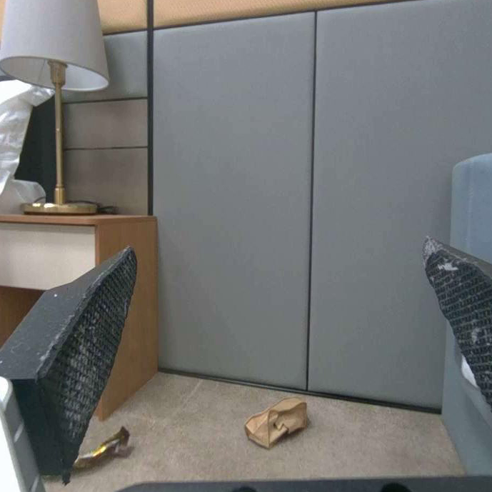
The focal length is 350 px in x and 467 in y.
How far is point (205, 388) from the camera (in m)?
1.160
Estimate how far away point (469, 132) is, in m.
0.781
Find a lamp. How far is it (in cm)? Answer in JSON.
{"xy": [51, 43], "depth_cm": 87.8}
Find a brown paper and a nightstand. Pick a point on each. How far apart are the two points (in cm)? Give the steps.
Brown paper: pixel (284, 418), depth ≈ 96.6 cm
Nightstand: pixel (41, 252), depth ≈ 88.5 cm
Offset in the image plane ≈ 72.1 cm
Depth offset = 96.6 - 88.5 = 8.1 cm
Straight-line distance = sqrt(offset in the image plane^2 + depth offset^2) = sqrt(72.1^2 + 8.1^2) = 72.6 cm
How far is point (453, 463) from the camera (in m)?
0.842
